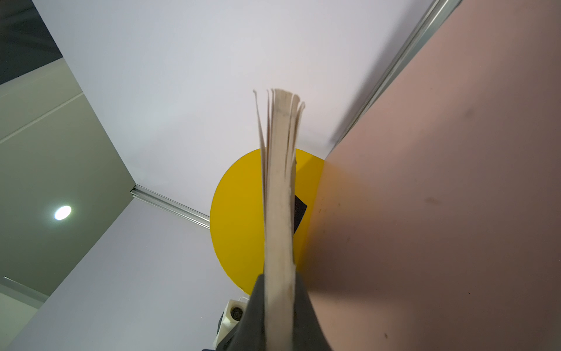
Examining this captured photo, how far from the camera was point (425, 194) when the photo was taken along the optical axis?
0.318 feet

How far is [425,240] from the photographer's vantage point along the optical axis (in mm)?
87

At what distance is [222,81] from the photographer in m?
0.31

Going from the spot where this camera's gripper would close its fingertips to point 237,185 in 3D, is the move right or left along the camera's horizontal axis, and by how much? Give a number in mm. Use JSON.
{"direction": "left", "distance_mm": 52}

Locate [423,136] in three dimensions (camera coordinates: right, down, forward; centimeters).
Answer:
(8.4, -1.8, 11.3)

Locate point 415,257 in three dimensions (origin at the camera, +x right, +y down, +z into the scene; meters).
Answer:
(0.063, 0.037, 0.088)

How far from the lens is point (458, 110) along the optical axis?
0.315 ft

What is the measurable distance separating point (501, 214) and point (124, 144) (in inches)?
27.11

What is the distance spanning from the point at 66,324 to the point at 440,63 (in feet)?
2.91

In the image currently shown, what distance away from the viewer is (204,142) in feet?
1.42

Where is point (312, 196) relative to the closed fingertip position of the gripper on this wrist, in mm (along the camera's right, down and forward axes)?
(53, -15, 191)

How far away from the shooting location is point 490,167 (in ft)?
0.24

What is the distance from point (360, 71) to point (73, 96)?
6.160ft

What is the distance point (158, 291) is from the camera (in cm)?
60.4

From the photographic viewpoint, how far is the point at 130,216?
2.276 ft

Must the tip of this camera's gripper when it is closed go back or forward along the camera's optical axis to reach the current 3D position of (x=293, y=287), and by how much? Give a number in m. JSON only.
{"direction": "back", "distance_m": 0.028}

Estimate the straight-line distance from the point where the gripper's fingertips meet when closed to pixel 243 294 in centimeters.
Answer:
66.3

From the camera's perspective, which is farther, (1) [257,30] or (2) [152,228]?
(2) [152,228]

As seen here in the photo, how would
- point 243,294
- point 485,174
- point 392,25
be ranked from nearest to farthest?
point 485,174 < point 392,25 < point 243,294

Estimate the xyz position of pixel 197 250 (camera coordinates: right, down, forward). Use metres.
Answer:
(-0.280, 0.262, 0.693)

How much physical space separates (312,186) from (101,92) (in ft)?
1.57

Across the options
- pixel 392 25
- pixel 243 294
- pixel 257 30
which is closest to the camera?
pixel 392 25

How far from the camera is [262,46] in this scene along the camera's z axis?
0.26m

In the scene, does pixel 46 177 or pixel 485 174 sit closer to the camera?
pixel 485 174

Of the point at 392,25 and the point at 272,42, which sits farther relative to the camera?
the point at 272,42

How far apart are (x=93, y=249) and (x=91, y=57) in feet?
1.82

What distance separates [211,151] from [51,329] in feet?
2.00
